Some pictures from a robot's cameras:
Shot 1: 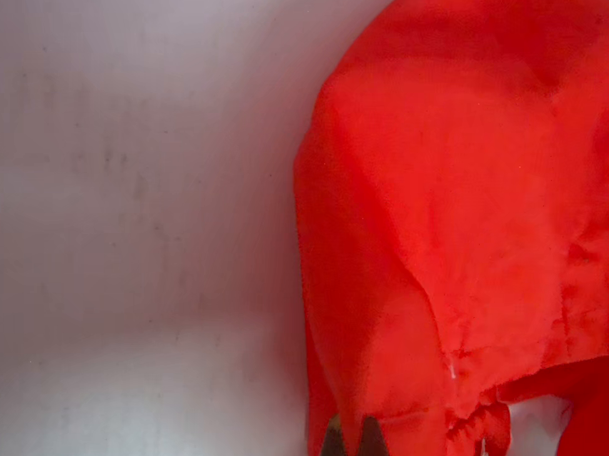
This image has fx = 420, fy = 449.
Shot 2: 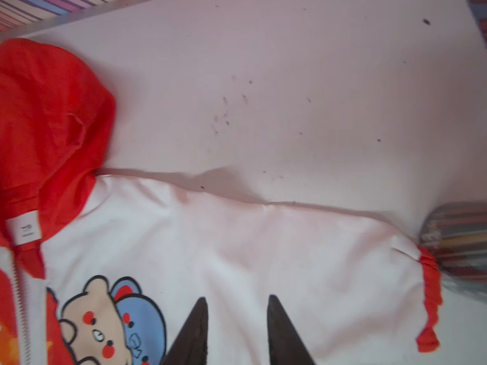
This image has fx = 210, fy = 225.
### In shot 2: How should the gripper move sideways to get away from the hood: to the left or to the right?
Right

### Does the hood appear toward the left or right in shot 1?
Right

